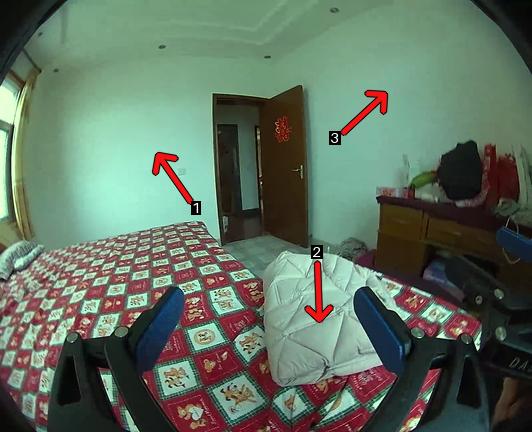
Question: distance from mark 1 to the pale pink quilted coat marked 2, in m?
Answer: 2.34 m

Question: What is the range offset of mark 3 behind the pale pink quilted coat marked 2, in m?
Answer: 0.89 m

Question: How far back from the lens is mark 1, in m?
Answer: 1.98 m

